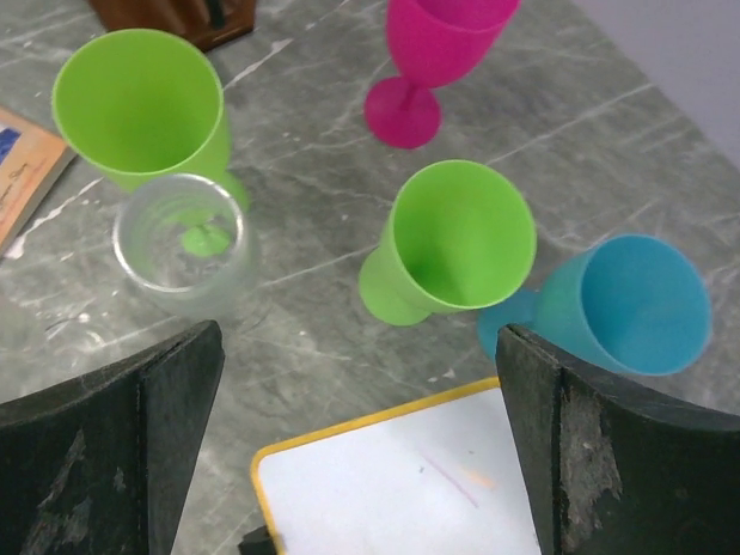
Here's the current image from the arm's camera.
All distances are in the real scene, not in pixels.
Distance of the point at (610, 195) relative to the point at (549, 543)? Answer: About 434 mm
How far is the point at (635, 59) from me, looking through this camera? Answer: About 496 mm
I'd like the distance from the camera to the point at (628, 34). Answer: About 484 mm
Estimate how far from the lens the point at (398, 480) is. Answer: About 298 mm
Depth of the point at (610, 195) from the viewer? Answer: About 464 mm
